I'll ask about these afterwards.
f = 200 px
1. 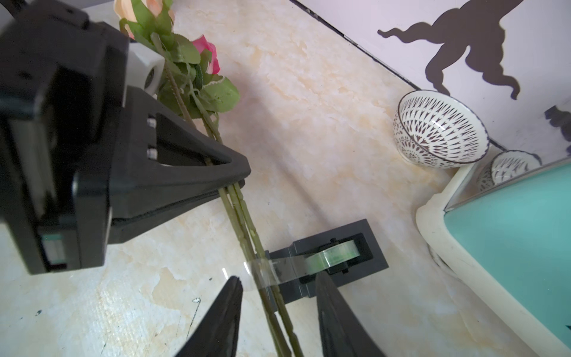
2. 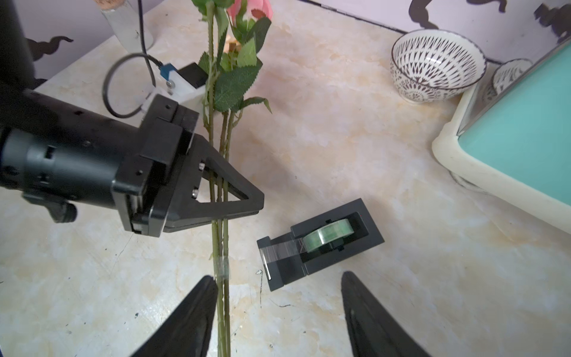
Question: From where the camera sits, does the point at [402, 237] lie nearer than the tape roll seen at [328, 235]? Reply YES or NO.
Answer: NO

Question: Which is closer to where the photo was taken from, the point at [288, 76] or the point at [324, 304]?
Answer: the point at [324, 304]

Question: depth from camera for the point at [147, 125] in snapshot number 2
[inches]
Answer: 5 in

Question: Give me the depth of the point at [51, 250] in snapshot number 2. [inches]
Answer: 10 in

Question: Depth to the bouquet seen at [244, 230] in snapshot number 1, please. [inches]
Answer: 5 in

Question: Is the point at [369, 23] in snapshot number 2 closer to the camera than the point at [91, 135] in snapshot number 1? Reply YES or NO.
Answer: NO

